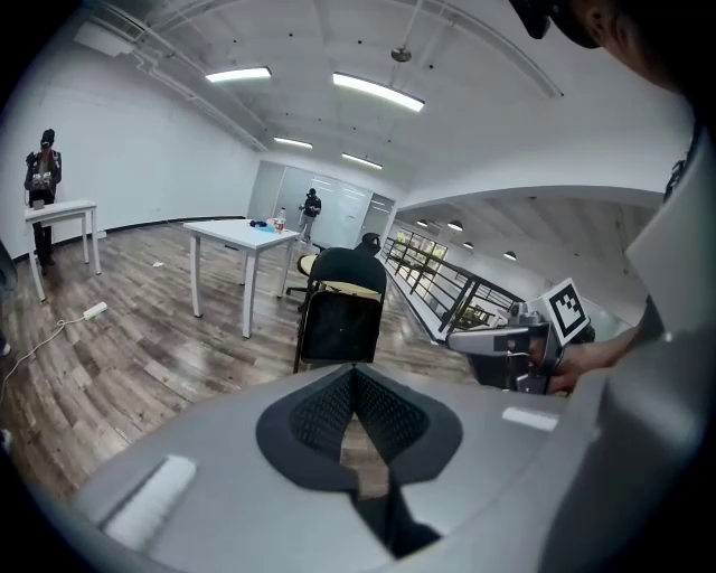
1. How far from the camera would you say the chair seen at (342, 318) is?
3.0 feet
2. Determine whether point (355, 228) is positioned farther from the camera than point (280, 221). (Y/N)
Y
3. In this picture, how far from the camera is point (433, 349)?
6.2 feet
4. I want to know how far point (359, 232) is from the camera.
19.2 feet
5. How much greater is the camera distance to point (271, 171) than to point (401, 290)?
4.3 feet
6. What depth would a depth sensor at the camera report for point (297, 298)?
6.6 feet
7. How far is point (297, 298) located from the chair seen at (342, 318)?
4.2 feet
